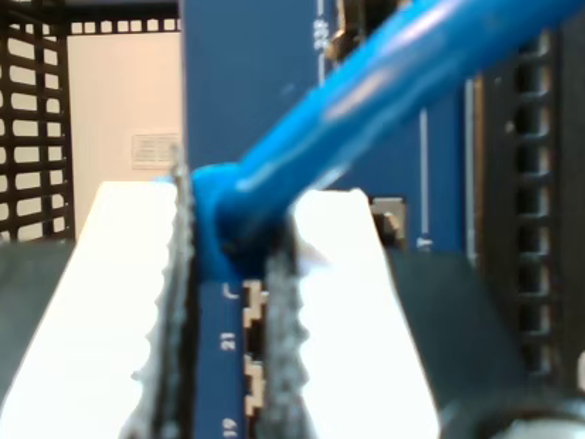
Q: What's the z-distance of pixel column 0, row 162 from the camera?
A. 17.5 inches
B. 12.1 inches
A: A
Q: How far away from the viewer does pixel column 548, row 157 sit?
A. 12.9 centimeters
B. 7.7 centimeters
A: A
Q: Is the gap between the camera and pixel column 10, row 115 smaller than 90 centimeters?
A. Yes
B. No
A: A
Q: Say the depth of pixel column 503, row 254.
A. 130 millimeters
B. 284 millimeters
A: A
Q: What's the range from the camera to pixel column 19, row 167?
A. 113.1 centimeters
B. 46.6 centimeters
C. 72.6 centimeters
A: B
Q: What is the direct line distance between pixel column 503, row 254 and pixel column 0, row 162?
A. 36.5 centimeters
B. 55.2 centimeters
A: A
